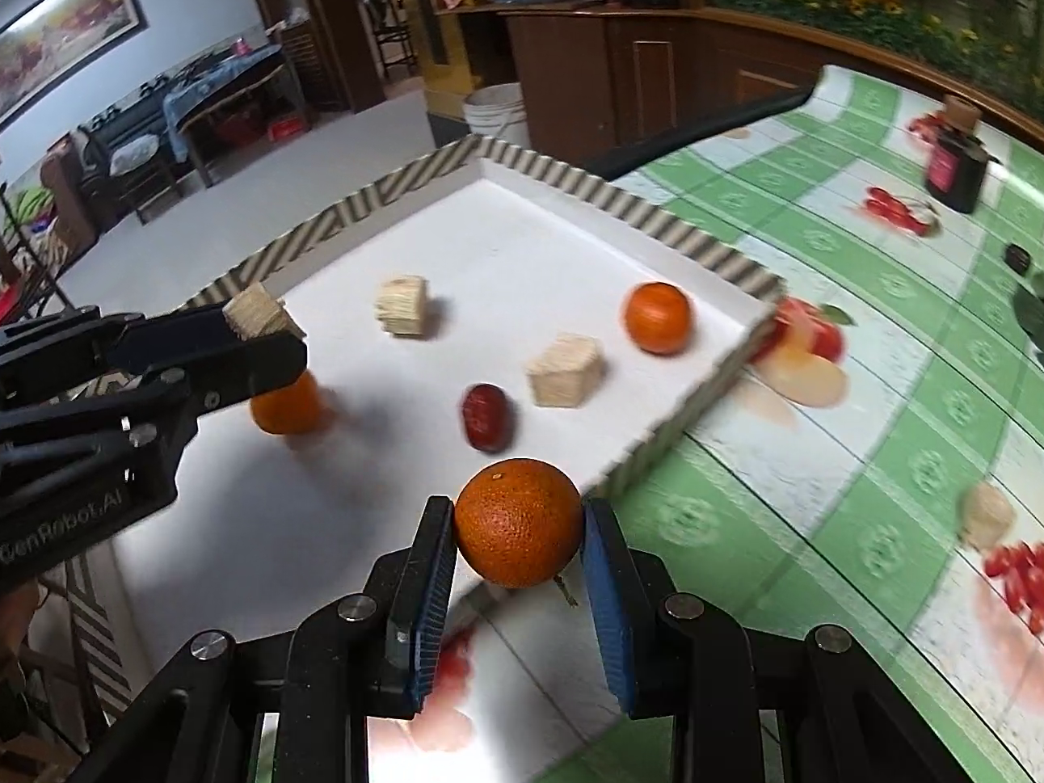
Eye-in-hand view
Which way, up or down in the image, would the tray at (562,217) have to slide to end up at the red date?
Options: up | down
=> down
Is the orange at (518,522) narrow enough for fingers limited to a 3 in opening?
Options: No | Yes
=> Yes
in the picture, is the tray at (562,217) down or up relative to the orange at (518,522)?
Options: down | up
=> up
